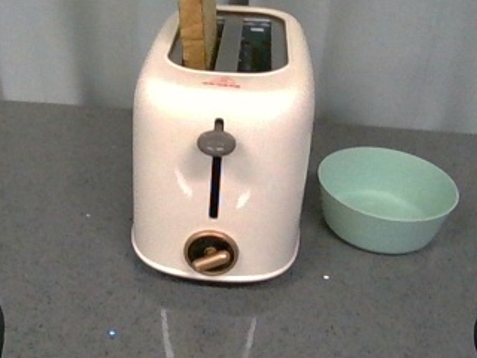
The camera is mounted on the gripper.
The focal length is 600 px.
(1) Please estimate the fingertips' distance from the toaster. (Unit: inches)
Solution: approximately 10.8 inches
